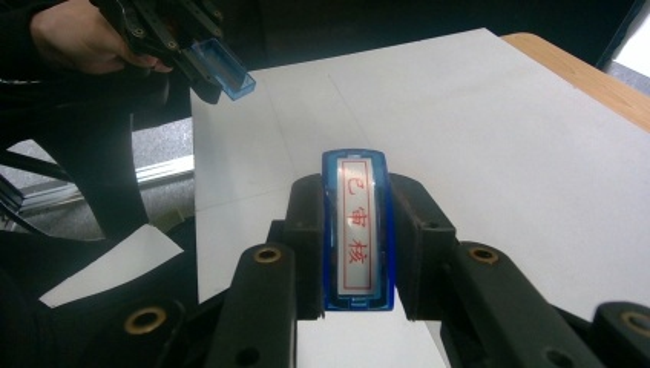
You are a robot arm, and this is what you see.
Say the depth of the spot at pixel column 578, row 29. Reply in plain English.
=> 110.8 cm from the camera.
Could you tell me how far apart the spot at pixel column 525, row 66 and the stamp at column 357, row 230 really are? Reply in plain English.
=> They're about 51.2 cm apart.
Guess how far the stamp at column 357, row 230 is from the lens. Reply in plain English.
=> Roughly 8.5 cm.
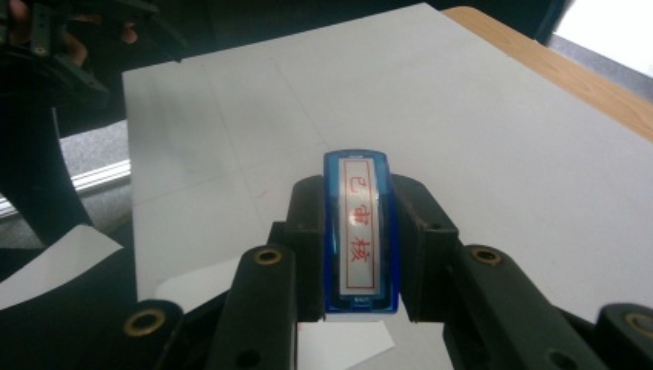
Say the depth of the blue stamp at column 358, row 232. Reply in plain English.
=> 8.5 cm from the camera.
Could you tell me how far apart the spot at pixel column 133, row 173 and the spot at pixel column 159, row 67 really are? Reply in plain English.
=> They're about 20.5 cm apart.
Guess how far the spot at pixel column 248, row 258 is from the lens. Reply in plain English.
=> Roughly 7.0 cm.
